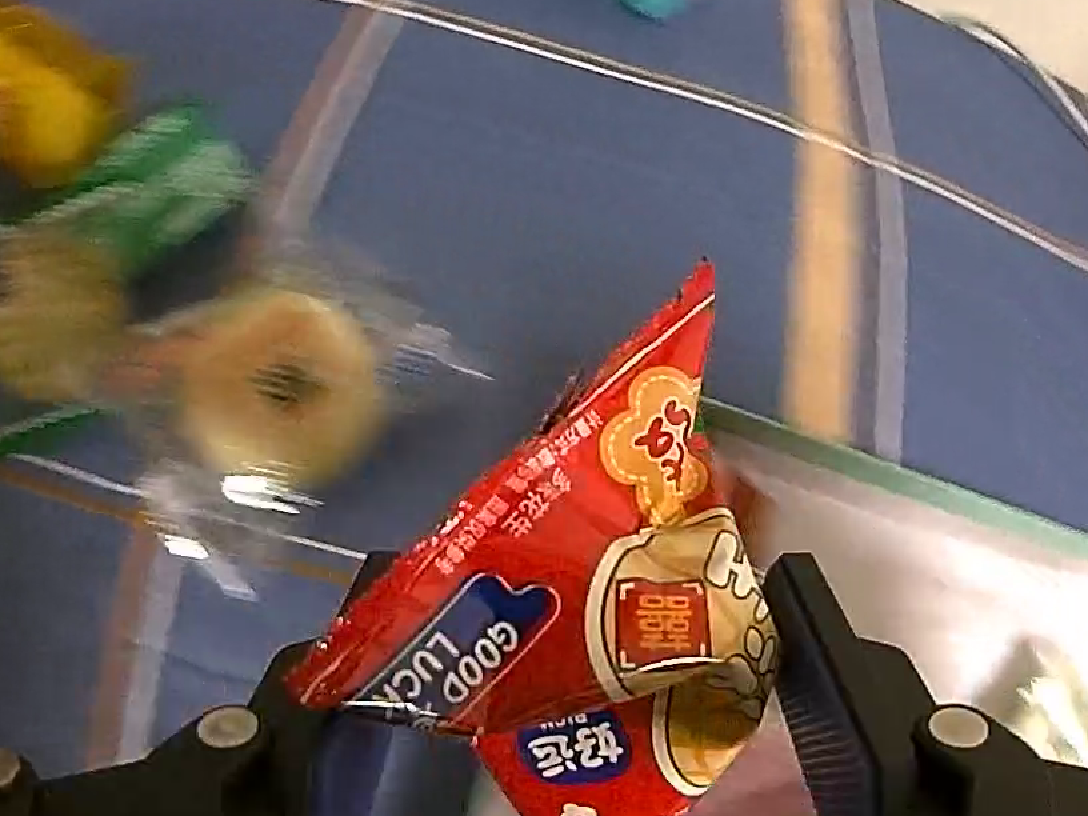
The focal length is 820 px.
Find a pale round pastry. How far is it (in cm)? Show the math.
Position in the image: (279, 376)
Edges: (280, 287), (280, 484)
Span in pixels = 484 − 287 = 197 px
Real span ≈ 5.3 cm
Distance from the camera = focal length × real span ÷ span in pixels = 820 × 5.3 ÷ 197 = 22.1 cm
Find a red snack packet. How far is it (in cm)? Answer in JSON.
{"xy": [583, 616], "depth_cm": 8.6}
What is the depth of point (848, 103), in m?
0.381
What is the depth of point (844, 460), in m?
0.264
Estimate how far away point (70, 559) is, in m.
0.203
